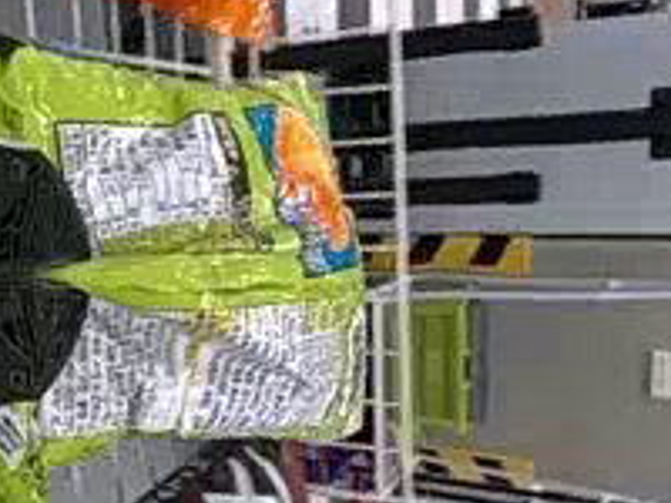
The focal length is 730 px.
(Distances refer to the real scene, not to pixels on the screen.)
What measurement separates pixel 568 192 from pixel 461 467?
835 mm

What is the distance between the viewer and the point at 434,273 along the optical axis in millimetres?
2015

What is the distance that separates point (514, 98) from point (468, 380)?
0.761 meters

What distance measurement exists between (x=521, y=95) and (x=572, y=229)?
0.385 metres

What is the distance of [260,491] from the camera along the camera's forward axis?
0.306 meters

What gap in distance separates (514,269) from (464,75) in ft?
1.800

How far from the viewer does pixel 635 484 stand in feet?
6.260

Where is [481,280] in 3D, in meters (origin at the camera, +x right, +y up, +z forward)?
(0.391, -0.078, 1.956)

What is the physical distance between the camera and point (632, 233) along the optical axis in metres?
1.908

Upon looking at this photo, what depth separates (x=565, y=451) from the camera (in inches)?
77.92

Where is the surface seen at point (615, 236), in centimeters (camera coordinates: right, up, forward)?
(73.9, 3.9, 192.2)

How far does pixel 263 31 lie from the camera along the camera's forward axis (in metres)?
0.352

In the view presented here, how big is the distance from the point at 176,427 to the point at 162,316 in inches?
1.44

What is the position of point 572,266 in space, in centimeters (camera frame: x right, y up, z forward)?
(63.4, -4.2, 195.5)

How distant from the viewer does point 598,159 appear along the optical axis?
192.6 centimetres

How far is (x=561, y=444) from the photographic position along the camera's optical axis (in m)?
1.984

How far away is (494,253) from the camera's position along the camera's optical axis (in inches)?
79.08

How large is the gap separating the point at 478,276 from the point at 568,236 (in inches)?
10.63
